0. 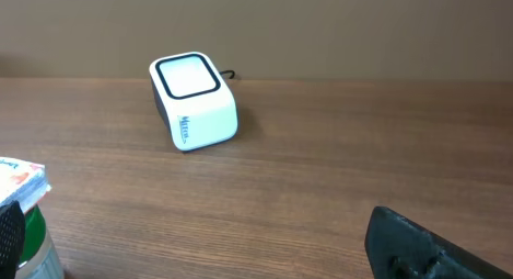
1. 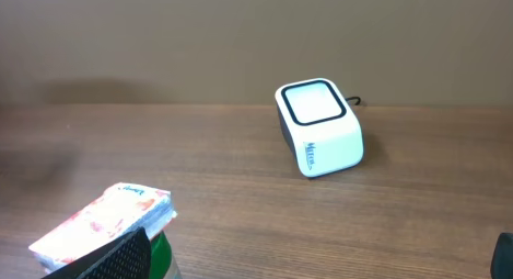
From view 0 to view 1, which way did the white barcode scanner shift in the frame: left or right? right
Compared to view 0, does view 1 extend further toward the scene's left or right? left
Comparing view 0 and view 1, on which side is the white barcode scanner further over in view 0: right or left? left
